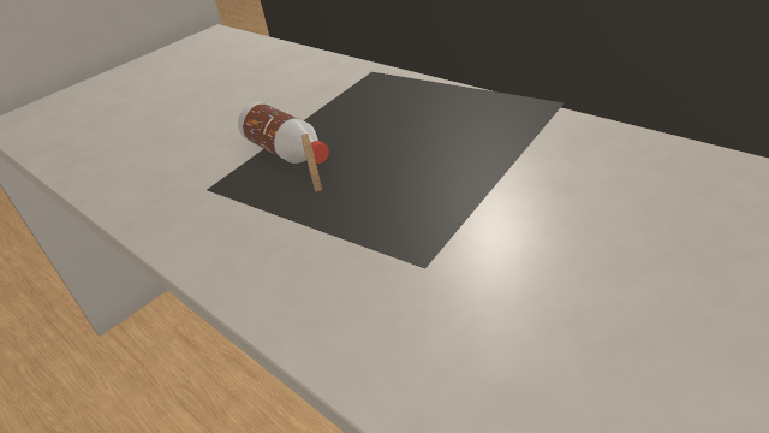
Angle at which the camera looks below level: 37 deg
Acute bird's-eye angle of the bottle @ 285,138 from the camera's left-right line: 46 deg
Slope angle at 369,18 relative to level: 90 deg
